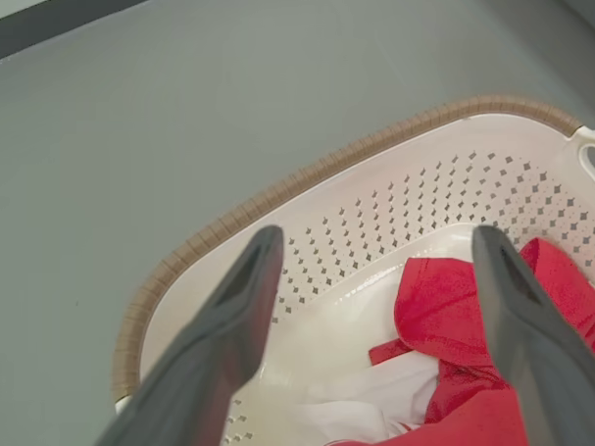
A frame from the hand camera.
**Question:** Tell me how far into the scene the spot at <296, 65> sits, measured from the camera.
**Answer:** 49.5 centimeters

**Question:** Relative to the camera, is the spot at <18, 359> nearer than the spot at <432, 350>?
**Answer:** nope

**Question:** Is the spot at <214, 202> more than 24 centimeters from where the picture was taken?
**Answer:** yep

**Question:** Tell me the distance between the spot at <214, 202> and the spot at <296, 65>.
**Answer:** 17.0 centimeters

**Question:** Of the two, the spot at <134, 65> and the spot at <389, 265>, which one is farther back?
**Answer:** the spot at <134, 65>

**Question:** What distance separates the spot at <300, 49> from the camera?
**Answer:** 50.3 centimeters

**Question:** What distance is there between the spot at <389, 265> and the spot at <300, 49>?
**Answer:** 26.2 centimeters

